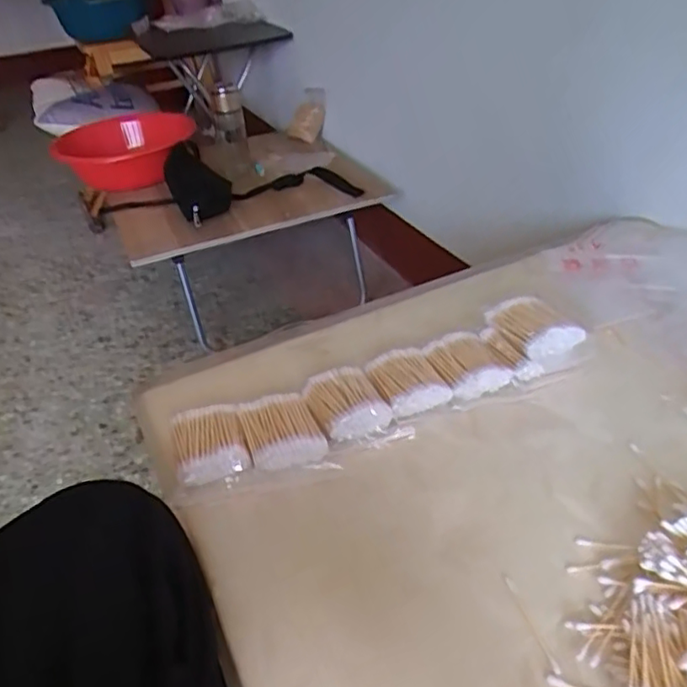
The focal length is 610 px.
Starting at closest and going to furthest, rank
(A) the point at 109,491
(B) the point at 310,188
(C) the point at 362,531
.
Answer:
(A) the point at 109,491, (C) the point at 362,531, (B) the point at 310,188

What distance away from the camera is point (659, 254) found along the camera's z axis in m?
0.715

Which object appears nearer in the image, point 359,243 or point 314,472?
point 314,472

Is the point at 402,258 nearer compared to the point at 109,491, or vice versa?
the point at 109,491

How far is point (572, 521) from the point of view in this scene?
0.463 m

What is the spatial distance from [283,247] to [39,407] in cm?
65.7

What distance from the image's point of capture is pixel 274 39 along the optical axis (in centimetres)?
171.8

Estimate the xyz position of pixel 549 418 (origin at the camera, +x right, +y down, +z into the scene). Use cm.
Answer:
(18.4, 6.7, 54.7)

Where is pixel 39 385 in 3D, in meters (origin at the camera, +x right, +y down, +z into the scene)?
(-0.673, 0.092, 1.355)

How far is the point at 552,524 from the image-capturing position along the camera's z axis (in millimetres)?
463

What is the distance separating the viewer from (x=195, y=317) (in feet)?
4.772

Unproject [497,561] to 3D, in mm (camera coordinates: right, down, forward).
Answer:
(111, 158, 443)

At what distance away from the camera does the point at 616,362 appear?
597 mm

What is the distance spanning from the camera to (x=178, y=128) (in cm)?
158.1

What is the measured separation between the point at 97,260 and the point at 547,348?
165.5 centimetres

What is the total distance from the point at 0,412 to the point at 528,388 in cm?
114.2

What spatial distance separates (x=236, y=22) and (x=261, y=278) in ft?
2.617

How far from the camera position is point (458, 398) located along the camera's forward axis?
0.561 meters

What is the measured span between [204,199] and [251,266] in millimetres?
250

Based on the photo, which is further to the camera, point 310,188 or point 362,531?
point 310,188

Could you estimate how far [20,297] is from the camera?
5.733 feet

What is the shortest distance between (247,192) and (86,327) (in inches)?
21.48

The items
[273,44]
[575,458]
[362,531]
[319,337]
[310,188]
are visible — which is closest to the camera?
[362,531]
